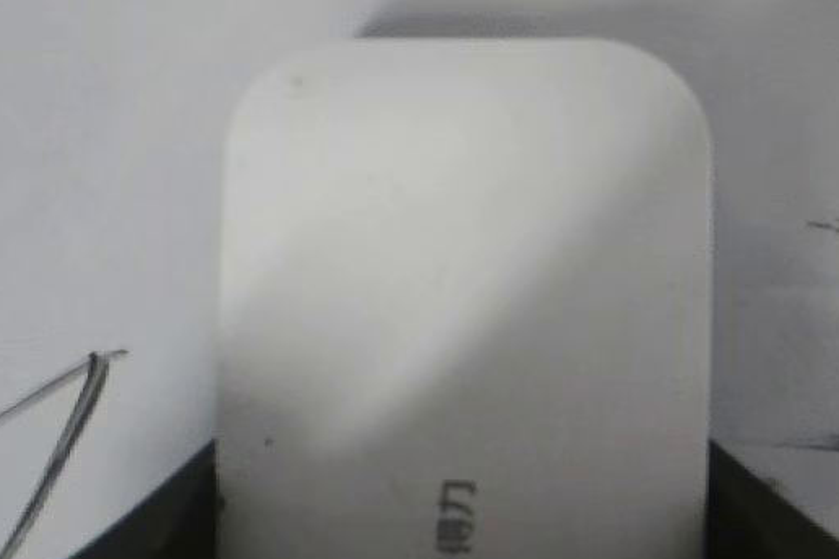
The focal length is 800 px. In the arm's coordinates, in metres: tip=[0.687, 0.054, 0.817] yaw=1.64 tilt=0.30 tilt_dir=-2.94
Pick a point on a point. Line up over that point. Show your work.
Point: pixel (67, 444)
Where the gripper would land: (454, 486)
Offset right in the image ≈ -0.073 m
Offset up in the image ≈ -0.001 m
Image right, in the arm's axes = (cos(yaw), sin(yaw)) = (cos(1.64), sin(1.64)) = (-0.069, 0.998)
Image up, in the arm's axes = (-sin(yaw), cos(yaw)) = (-0.998, -0.069)
Move = offset right × image right + offset up × image up = -0.073 × (-0.069, 0.998) + (-0.001) × (-0.998, -0.069) = (0.006, -0.073) m
New position = tip + move = (0.687, 0.054) + (0.006, -0.073) = (0.693, -0.019) m
Distance to move = √(0.006² + (-0.073)²) = 0.073 m
Lined up before the move (within 0.02 m)? 0.073 ≥ 0.02, so no
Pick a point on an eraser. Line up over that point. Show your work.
Eraser: pixel (459, 400)
Where the gripper would land: (454, 486)
Offset right in the image ≈ 0.001 m
Offset up in the image ≈ 0.019 m
Image right, in the arm's axes = (cos(yaw), sin(yaw)) = (cos(1.64), sin(1.64)) = (-0.069, 0.998)
Image up, in the arm's axes = (-sin(yaw), cos(yaw)) = (-0.998, -0.069)
Move = offset right × image right + offset up × image up = 0.001 × (-0.069, 0.998) + 0.019 × (-0.998, -0.069) = (-0.019, 0.000) m
New position = tip + move = (0.687, 0.054) + (-0.019, 0.000) = (0.668, 0.054) m
Distance to move = √((-0.019)² + 0.000²) = 0.019 m
Lined up before the move (within 0.02 m)? 0.019 < 0.02, so yes
